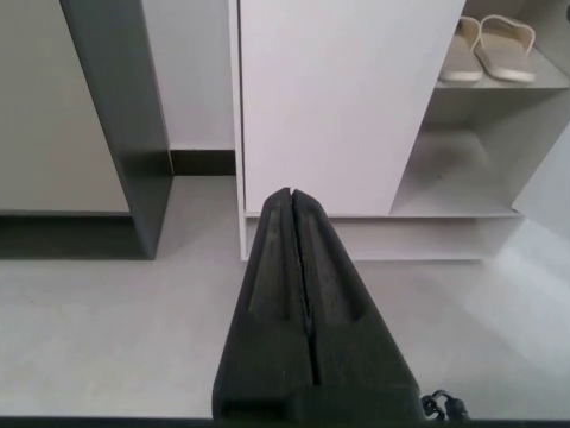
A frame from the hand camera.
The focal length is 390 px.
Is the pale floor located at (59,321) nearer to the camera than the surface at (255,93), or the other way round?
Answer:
The surface at (255,93).
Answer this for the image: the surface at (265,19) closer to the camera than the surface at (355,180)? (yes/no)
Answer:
Yes.
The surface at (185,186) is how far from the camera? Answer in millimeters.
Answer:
901 mm.
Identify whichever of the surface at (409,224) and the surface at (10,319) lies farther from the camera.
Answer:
The surface at (409,224).
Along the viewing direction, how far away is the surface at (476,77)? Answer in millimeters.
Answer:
560 mm.
